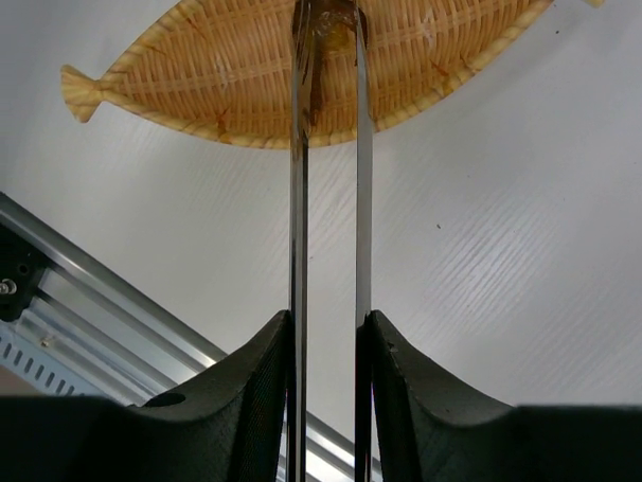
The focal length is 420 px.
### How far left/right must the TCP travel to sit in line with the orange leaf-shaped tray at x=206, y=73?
8 cm left

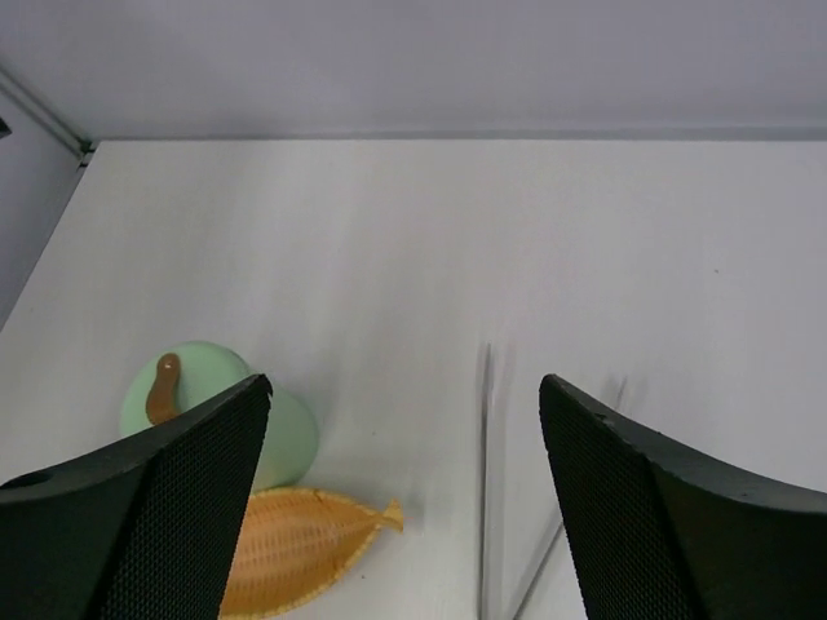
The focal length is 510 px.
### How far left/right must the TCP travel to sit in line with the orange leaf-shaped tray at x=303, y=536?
10 cm left

